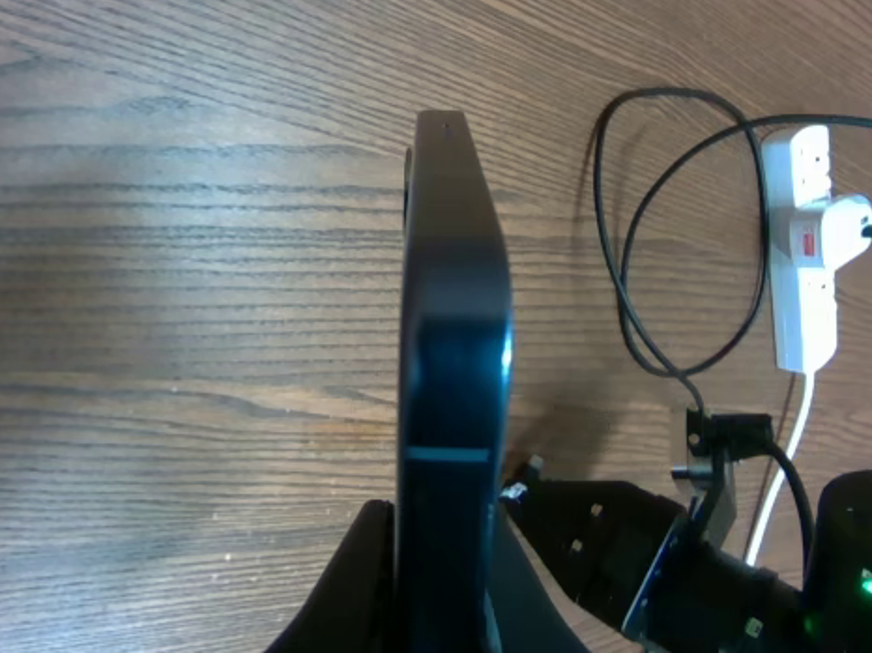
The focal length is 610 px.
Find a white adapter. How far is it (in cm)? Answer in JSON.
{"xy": [818, 223], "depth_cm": 44.7}
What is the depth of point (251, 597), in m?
0.301
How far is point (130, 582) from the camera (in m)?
0.269
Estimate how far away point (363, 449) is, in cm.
32.3
